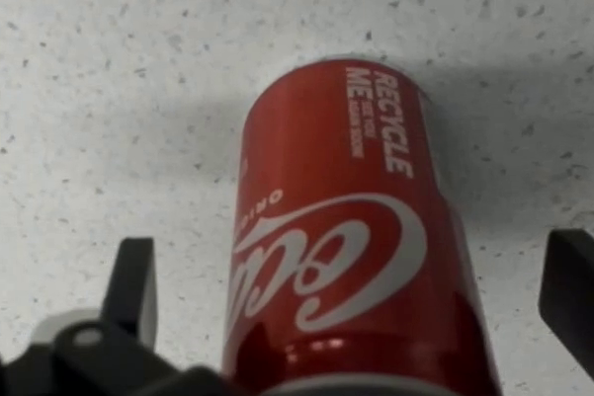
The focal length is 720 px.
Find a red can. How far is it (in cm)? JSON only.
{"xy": [358, 339], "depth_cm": 13.0}
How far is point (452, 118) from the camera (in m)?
0.210
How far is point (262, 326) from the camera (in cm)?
14.3
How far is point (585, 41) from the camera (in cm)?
19.1
